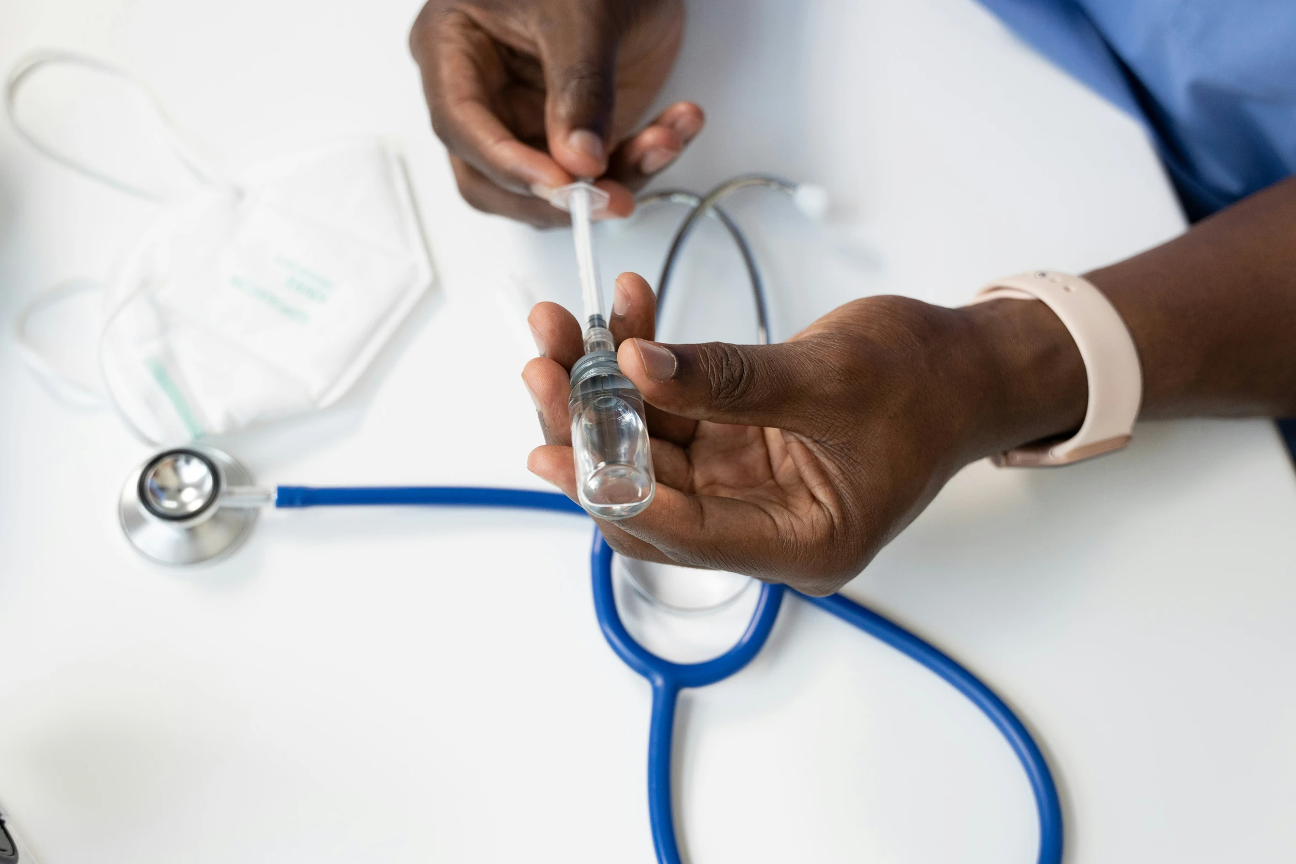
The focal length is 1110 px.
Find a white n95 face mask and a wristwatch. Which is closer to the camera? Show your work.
White n95 face mask: at (258, 289), depth ~ 38.7 cm
Wristwatch: at (1097, 358), depth ~ 34.7 cm
Compare the depths: 34.7 < 38.7
Closer: wristwatch
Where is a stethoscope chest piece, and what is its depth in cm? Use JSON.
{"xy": [186, 506], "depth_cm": 35.0}
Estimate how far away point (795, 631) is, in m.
0.34
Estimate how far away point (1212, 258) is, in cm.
35.9
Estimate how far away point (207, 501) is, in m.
0.35
